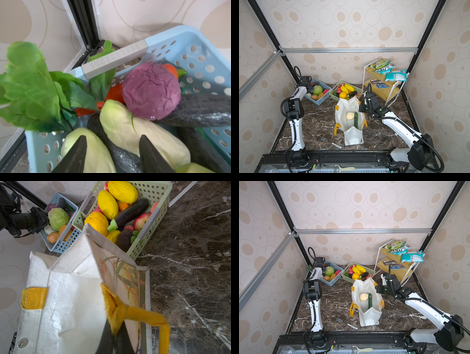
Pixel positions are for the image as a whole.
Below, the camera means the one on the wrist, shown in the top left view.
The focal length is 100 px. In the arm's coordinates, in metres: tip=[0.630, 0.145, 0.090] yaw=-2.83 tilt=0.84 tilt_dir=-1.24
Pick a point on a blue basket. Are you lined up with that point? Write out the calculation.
Blue basket: pixel (199, 44)
Spot straight below the gripper: (111, 141)
Offset right in the picture ≈ 0.111 m
Offset up in the picture ≈ 0.103 m
Picture right, in the arm's axes = (cos(yaw), sin(yaw)) = (cos(-2.83), sin(-2.83)) = (-0.952, -0.307)
Picture up, in the arm's axes = (-sin(yaw), cos(yaw)) = (0.307, -0.952)
Move = offset right × picture right + offset up × picture up = 0.111 × (-0.952, -0.307) + 0.103 × (0.307, -0.952) = (-0.074, -0.132) m
Goal = tip + move = (0.630, 0.145) + (-0.074, -0.132) = (0.556, 0.013) m
Length of the move = √((-0.074)² + (-0.132)²) = 0.151 m
Lined up (within 0.02 m)? 0.151 ≥ 0.02, so no
